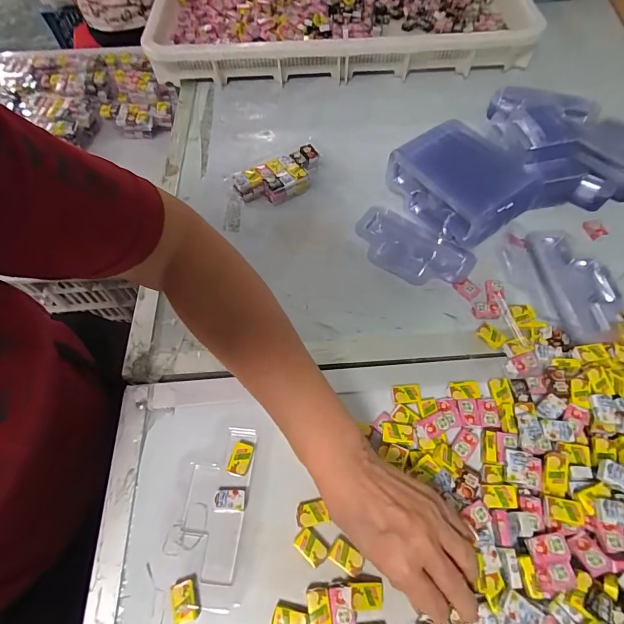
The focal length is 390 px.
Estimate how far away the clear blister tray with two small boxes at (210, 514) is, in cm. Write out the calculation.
Endpoints: (229, 429), (195, 621)
True size ≈ 16.4 cm
Apparent size = √((229 - 195)² + (621 - 429)²) = 195 px
Depth = focal length × true size / apparent size = 390 × 16.4 / 195 = 32.8 cm
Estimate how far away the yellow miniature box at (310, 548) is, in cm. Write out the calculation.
Endpoints: (299, 531), (324, 561)
True size ≈ 3.1 cm
Apparent size = √((324 - 299)² + (561 - 531)²) = 39 px
Depth = focal length × true size / apparent size = 390 × 3.1 / 39 = 31.0 cm
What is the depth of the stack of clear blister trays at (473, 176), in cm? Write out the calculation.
Endpoints: (402, 144), (512, 219)
True size ≈ 15.6 cm
Apparent size = √((512 - 402)² + (219 - 144)²) = 133 px
Depth = focal length × true size / apparent size = 390 × 15.6 / 133 = 45.7 cm
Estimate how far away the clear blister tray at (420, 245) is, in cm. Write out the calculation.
Endpoints: (357, 222), (466, 279)
True size ≈ 14.3 cm
Apparent size = √((466 - 357)² + (279 - 222)²) = 123 px
Depth = focal length × true size / apparent size = 390 × 14.3 / 123 = 45.3 cm
